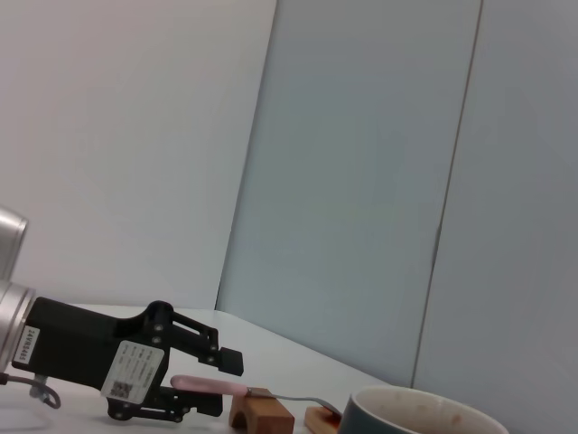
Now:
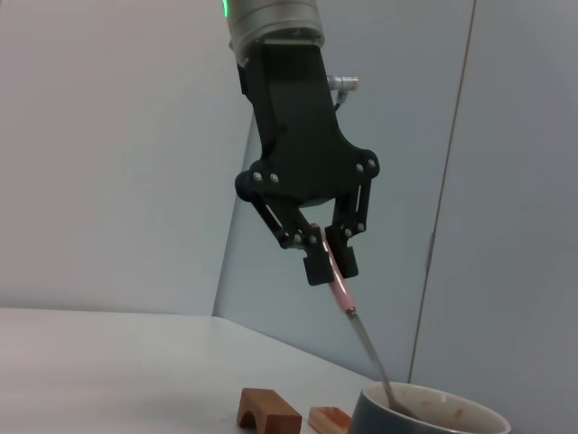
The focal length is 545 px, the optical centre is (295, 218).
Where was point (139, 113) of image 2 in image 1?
[139, 103]
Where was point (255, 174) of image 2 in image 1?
moved
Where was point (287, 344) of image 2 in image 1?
[290, 340]
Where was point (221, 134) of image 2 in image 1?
[224, 125]
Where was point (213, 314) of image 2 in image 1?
[215, 307]
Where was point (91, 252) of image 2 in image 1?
[91, 245]
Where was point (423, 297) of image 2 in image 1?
[427, 293]
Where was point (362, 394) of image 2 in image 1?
[351, 400]
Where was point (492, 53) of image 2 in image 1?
[502, 39]
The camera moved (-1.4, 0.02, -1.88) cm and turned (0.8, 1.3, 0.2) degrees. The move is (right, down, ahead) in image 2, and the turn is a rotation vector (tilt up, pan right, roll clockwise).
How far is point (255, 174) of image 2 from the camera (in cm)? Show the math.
Match in image 1: it moved, so can't triangulate
Estimated depth ~ 31.6 cm
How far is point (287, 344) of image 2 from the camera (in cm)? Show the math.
Match in image 1: (290, 340)
Lens distortion: small
Corrected for the turn = (290, 340) rotated by (-0.8, -1.3, -0.2) degrees = (278, 348)
Disparity in x = 278 - 287 = -9 px, too small to triangulate
Estimated depth ~ 81.1 cm
